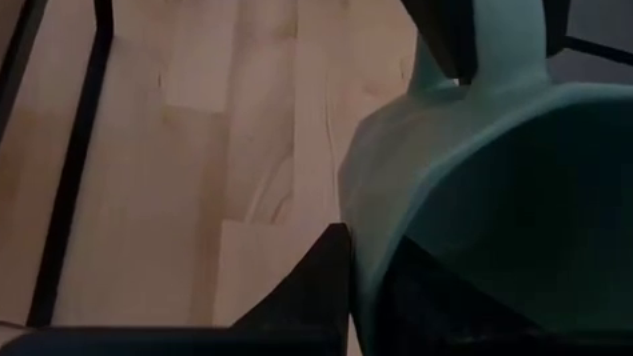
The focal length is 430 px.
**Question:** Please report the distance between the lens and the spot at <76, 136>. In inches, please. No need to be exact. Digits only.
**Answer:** 11

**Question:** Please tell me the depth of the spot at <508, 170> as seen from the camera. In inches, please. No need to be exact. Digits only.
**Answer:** 5

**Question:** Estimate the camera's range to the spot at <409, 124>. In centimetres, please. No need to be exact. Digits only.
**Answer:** 11

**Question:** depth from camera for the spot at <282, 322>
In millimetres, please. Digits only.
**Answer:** 61

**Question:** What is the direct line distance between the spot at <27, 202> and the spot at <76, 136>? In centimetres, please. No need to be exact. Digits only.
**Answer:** 5

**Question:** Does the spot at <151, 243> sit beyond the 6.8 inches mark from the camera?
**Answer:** yep

